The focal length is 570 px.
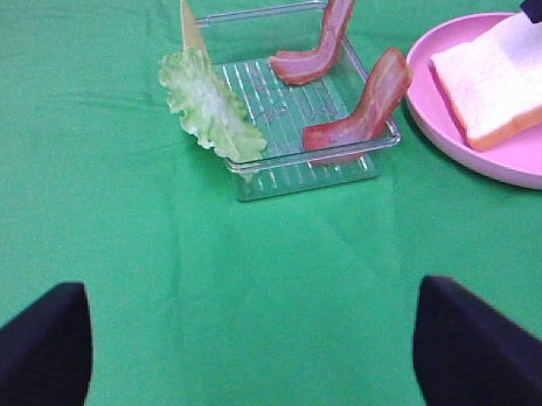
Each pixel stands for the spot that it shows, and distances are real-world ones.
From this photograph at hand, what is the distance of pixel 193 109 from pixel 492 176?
0.779ft

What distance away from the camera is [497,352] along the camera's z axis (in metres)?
0.09

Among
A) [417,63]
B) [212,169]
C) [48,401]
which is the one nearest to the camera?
[48,401]

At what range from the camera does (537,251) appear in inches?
16.98

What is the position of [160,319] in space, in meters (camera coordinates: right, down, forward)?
(-0.074, 0.078, 0.390)

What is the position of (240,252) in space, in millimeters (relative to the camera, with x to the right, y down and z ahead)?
(-23, 36, 423)

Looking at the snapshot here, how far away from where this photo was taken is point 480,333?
9.6 centimetres

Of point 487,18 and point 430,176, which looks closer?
point 430,176

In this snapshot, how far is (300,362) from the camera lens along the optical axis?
37.5 centimetres

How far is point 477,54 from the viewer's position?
519mm

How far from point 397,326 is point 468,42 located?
0.31 metres

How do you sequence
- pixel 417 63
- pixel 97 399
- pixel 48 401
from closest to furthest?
pixel 48 401 → pixel 97 399 → pixel 417 63

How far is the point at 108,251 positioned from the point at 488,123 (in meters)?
0.32

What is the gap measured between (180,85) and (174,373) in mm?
200

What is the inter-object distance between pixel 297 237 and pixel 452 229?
0.383 ft

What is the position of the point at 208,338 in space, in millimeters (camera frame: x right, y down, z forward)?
(-41, 89, 382)

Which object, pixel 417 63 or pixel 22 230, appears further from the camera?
pixel 417 63

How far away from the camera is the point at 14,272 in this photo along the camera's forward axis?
408 mm

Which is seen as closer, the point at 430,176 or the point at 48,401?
the point at 48,401

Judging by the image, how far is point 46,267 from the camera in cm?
41.1

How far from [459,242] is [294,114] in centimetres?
17.7

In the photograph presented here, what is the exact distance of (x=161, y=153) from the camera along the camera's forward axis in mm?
480

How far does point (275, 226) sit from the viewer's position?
0.44 meters
